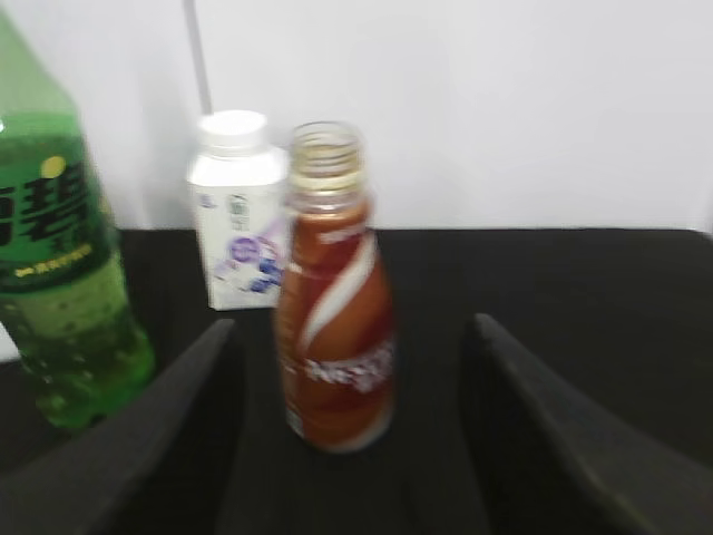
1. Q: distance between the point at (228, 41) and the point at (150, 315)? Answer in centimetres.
The distance is about 20.6 cm.
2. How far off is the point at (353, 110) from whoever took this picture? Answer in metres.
The point at (353, 110) sits about 0.432 m away.
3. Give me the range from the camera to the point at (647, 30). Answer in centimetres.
Estimated at 40.0 cm.
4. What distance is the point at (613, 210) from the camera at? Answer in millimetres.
It's roughly 479 mm from the lens.
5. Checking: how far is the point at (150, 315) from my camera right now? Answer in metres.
Close to 0.340 m.
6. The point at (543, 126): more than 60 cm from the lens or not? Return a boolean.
false
